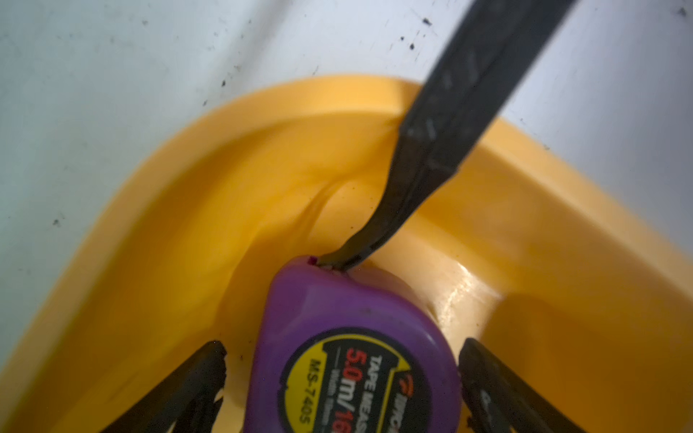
I'd like to know how much farther point [431, 255] is than point [366, 353] from where the camera is. (in millimetres) A rough figure will do. 35 millimetres
What depth would a depth sensor at the camera report for the purple tape measure at pixel [348, 337] (millimetres)? A rough figure will do. 70 millimetres
How much distance separates the camera from point [596, 107] (millimetres)? A rough figure will do. 110 millimetres
Is the gap between the camera and point [480, 375] smaller than 49 millimetres? nope
